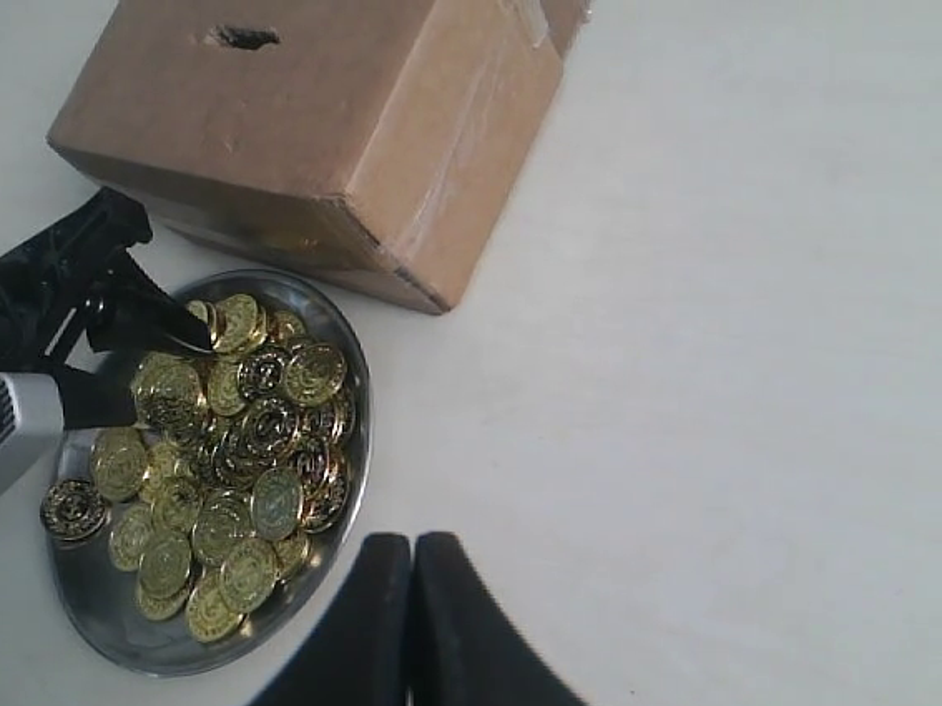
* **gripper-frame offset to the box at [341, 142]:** 2 cm to the left, 4 cm up, 21 cm forward.
